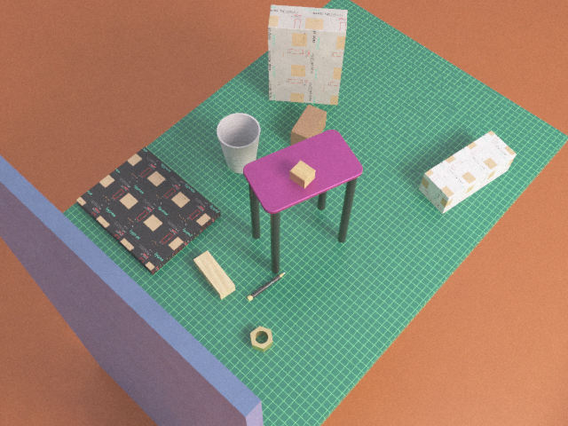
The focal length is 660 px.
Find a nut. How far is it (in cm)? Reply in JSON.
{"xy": [257, 333], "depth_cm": 122.5}
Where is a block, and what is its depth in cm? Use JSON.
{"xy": [214, 274], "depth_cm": 127.2}
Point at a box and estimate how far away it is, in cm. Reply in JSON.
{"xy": [148, 209], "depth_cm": 134.7}
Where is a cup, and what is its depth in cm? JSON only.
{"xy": [239, 136], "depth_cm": 141.1}
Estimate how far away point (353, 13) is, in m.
1.664
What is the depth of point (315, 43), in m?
1.355
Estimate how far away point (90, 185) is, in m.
2.303
